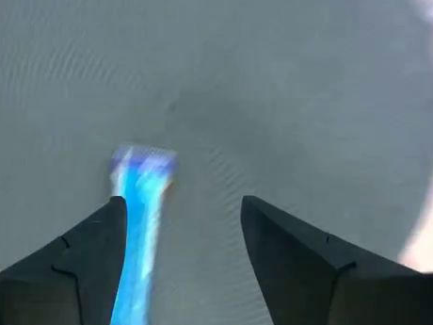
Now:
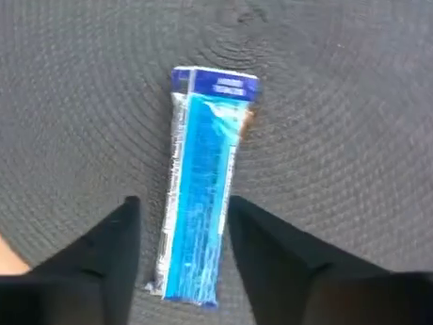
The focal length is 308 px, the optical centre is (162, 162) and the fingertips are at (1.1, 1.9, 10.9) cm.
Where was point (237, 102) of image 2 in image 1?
[159, 174]
